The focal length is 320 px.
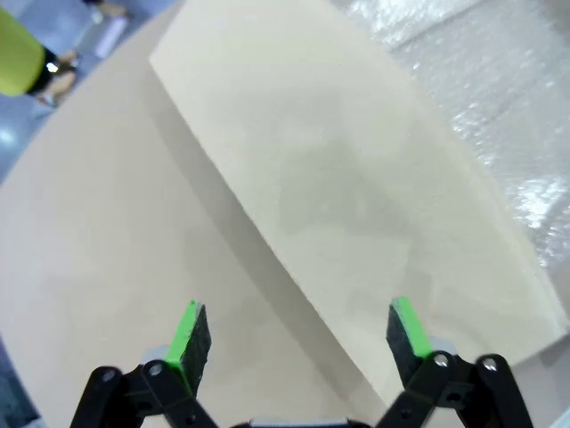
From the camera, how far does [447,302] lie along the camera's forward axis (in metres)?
0.151

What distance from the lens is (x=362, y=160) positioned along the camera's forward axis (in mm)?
162

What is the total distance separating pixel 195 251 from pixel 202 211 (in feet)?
0.111

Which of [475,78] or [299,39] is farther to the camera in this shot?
[475,78]

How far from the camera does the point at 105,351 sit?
0.268 meters

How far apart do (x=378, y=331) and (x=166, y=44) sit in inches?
10.41

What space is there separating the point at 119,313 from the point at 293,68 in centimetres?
25.6

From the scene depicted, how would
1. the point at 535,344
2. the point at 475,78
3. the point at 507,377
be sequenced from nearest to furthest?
the point at 507,377 → the point at 535,344 → the point at 475,78

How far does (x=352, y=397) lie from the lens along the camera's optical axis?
22.9 centimetres

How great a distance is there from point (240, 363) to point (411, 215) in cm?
18.2

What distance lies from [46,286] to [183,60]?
283 mm

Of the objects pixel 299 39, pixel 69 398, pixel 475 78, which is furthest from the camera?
pixel 69 398

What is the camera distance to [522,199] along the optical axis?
21.0cm

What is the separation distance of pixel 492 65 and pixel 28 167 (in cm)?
51.6

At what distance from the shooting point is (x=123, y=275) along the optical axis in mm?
271

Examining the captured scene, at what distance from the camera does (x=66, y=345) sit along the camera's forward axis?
0.278 m

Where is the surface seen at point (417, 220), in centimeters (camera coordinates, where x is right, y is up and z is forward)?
(6.6, -0.1, 15.3)

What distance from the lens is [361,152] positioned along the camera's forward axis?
6.38 inches

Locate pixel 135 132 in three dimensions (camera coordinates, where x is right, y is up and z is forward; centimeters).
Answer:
(-14.3, 8.3, 28.2)

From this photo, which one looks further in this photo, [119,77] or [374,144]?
[119,77]

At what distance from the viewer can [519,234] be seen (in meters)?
0.126

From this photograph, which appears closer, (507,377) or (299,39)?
(507,377)

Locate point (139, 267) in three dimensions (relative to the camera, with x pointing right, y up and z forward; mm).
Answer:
(-130, -44, 269)
